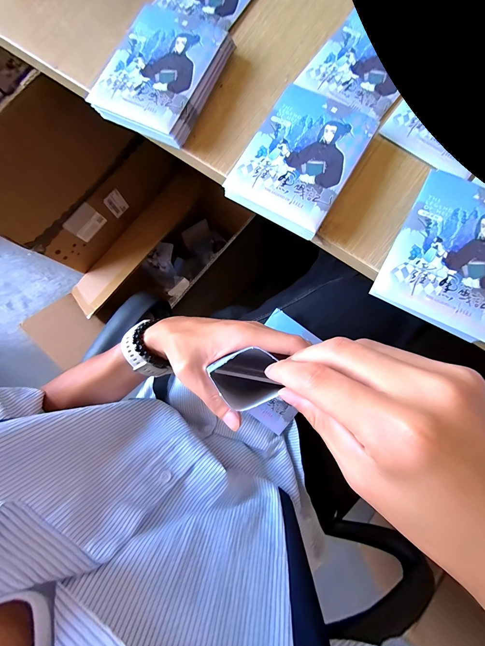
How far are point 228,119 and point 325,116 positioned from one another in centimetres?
11.3

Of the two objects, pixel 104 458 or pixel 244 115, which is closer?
pixel 104 458

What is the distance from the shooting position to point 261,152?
11.11 inches

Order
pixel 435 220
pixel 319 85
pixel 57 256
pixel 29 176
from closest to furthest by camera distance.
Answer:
1. pixel 435 220
2. pixel 319 85
3. pixel 29 176
4. pixel 57 256

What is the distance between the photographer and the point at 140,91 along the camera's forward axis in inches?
11.67

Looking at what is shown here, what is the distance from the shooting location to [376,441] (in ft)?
0.360

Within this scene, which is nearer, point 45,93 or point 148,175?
point 45,93

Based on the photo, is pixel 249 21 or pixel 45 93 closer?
pixel 249 21

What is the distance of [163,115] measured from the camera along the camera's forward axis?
0.292 meters

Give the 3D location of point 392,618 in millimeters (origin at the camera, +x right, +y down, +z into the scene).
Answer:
(192, 380, 347)

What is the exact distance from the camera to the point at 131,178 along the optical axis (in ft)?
2.148

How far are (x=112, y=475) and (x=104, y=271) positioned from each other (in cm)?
59.8

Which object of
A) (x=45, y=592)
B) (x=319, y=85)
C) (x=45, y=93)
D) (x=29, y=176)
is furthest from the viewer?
(x=29, y=176)

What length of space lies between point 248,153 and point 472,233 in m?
0.234

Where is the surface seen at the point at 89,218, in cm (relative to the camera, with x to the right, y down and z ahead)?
(-36.2, -24.5, 63.8)

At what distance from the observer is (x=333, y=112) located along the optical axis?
0.926 feet

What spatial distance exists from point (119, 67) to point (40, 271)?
1087 mm

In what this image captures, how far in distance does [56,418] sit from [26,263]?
119.6cm

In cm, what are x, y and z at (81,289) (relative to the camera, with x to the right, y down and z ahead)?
(-43.4, -8.9, 73.1)

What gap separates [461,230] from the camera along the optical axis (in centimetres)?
25.9

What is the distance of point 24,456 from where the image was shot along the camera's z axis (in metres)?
0.229

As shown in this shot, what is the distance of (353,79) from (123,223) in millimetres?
620

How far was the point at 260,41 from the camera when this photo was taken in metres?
0.325
